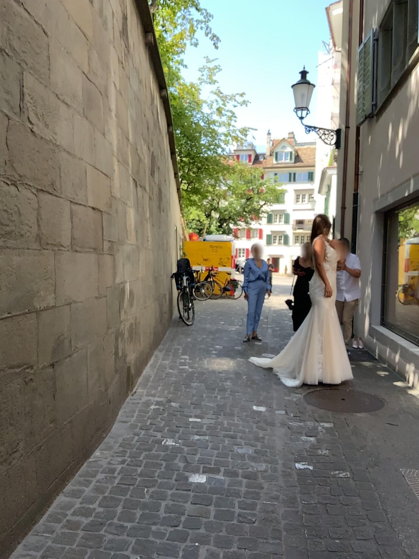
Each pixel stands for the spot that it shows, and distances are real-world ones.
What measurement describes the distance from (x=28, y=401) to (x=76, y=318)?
0.70 m

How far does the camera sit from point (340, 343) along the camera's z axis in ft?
16.1

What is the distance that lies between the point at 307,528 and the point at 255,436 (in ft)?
3.63

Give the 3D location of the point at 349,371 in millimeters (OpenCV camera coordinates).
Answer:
(1444, 971, 4879)

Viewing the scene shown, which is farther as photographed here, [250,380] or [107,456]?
[250,380]

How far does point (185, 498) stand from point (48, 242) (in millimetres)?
1543

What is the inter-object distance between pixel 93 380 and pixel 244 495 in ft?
4.02

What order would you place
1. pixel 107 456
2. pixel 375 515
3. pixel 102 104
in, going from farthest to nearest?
pixel 102 104 > pixel 107 456 > pixel 375 515

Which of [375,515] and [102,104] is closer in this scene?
[375,515]

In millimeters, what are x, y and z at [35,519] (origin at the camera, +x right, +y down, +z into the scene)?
(-834, 1148, 2227)

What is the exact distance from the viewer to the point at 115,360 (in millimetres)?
3766

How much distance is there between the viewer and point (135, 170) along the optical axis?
15.5 ft

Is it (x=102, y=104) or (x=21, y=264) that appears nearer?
(x=21, y=264)

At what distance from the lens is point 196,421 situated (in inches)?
143

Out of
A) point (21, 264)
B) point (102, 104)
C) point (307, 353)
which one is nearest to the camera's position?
point (21, 264)

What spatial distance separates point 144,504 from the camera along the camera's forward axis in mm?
2439

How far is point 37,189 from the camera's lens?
2330 millimetres

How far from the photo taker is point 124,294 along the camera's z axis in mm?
4062

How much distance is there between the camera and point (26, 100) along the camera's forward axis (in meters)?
2.24

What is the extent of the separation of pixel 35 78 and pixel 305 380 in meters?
3.75

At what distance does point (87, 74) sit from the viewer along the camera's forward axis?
3.14 meters

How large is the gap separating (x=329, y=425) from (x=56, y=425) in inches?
84.1

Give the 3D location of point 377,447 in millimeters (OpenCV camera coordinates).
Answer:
(1155, 1173, 3240)
